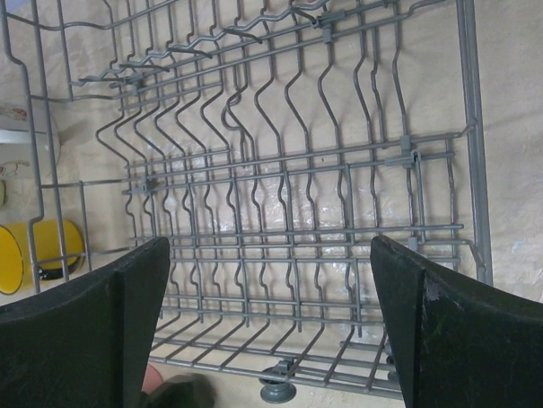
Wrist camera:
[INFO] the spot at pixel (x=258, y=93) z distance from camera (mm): 350
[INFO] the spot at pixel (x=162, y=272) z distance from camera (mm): 139
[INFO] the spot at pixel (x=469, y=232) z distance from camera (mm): 281
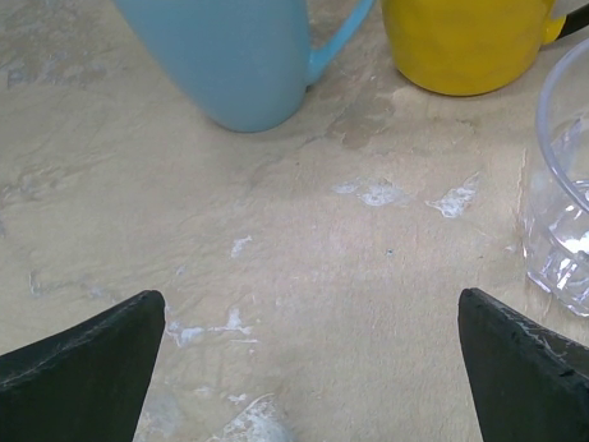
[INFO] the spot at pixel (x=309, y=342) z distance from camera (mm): 220
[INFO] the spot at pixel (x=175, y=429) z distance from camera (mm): 217
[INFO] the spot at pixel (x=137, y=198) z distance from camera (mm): 277
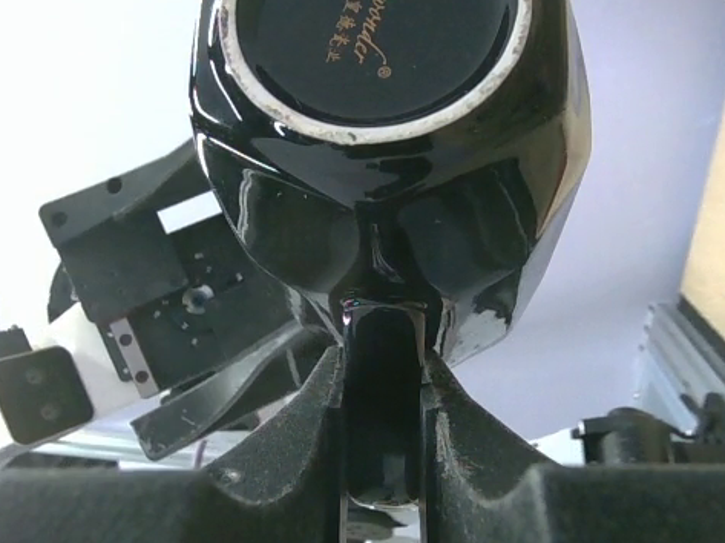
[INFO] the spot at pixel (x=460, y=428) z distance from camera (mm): 90
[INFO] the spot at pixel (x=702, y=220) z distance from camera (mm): 668
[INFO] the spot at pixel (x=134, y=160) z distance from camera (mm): 775
